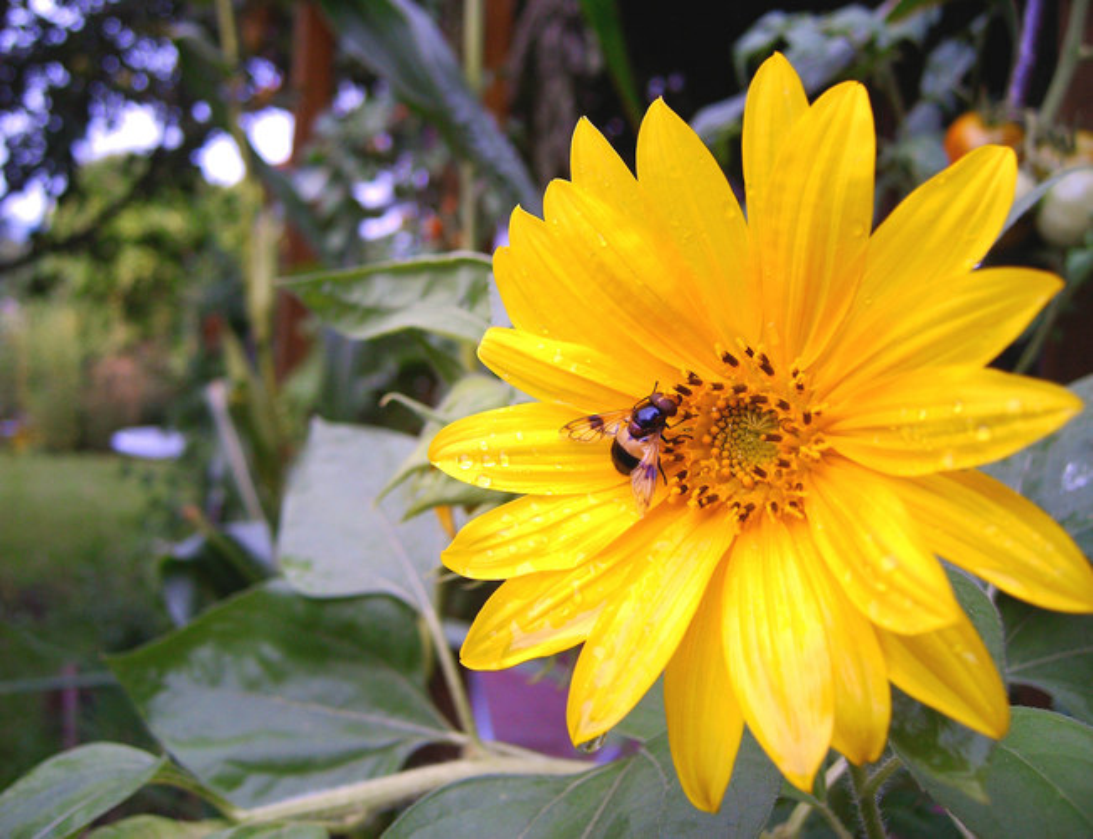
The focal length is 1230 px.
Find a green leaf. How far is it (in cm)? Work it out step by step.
Position in the image: (287, 692)
Edges: (129, 695), (424, 692)
Size in the image = √((424 − 129)² + (695 − 692)²) = 295 px
Real size ≈ 6.2 cm
Distance from the camera = focal length × real size ÷ size in the image = 1230 × 6.2 ÷ 295 = 25.9 cm
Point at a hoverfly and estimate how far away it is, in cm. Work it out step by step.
Position in the image: (631, 440)
Edges: (621, 410), (647, 507)
Size in the image = √((647 − 621)² + (507 − 410)²) = 100 px
Real size ≈ 1.5 cm
Distance from the camera = focal length × real size ÷ size in the image = 1230 × 1.5 ÷ 100 = 18.4 cm
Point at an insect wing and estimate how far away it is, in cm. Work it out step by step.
Position in the image: (646, 477)
Edges: (639, 514), (654, 440)
Size in the image = √((654 − 639)² + (514 − 440)²) = 76 px
Real size ≈ 1.1 cm
Distance from the camera = focal length × real size ÷ size in the image = 1230 × 1.1 ÷ 76 = 17.8 cm
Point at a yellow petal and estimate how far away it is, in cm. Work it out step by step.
Position in the image: (817, 220)
Edges: (790, 361), (847, 83)
Size in the image = √((847 − 790)² + (361 − 83)²) = 284 px
Real size ≈ 3.9 cm
Distance from the camera = focal length × real size ÷ size in the image = 1230 × 3.9 ÷ 284 = 16.9 cm
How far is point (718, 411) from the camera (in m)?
0.21
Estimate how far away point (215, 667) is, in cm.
25.8
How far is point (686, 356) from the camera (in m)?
0.20
